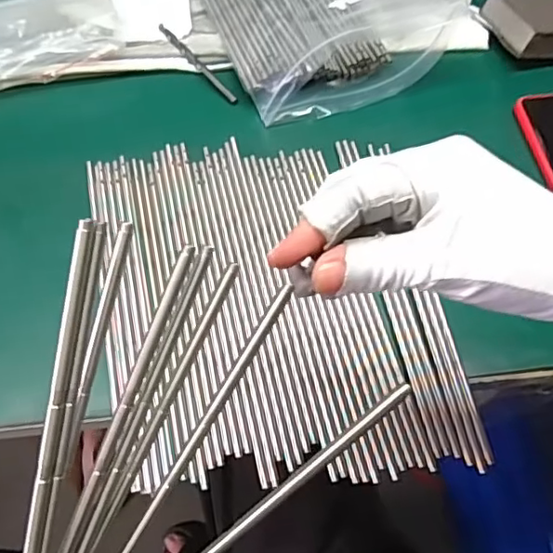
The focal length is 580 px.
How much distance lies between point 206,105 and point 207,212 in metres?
0.12

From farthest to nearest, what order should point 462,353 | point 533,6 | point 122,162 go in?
point 533,6, point 122,162, point 462,353

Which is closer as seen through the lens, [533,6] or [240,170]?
[240,170]

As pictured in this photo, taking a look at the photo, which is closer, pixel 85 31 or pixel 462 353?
pixel 462 353

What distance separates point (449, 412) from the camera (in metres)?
0.39

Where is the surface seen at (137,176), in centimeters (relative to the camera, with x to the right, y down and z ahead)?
(-11.4, -8.1, 45.6)

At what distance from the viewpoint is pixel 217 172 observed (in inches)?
18.40

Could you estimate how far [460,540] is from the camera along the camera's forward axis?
103.4 centimetres

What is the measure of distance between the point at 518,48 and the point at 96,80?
36.8 centimetres

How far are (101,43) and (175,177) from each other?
139 millimetres

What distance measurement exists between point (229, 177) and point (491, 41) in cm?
28.7

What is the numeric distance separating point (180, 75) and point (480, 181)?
34.8cm

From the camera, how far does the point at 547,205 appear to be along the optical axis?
0.25 meters

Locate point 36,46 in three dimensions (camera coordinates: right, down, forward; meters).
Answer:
(-0.211, -0.201, 0.481)

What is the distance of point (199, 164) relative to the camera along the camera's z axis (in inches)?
18.48

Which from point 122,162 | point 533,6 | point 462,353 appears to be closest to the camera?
point 462,353

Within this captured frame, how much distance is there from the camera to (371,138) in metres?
0.50

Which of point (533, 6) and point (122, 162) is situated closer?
point (122, 162)

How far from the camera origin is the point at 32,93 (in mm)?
496

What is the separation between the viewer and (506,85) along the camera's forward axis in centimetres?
56.5

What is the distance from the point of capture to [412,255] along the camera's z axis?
23.6 cm

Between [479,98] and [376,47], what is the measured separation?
11.4cm

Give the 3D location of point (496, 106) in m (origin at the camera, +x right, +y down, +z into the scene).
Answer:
(0.195, -0.156, 0.566)
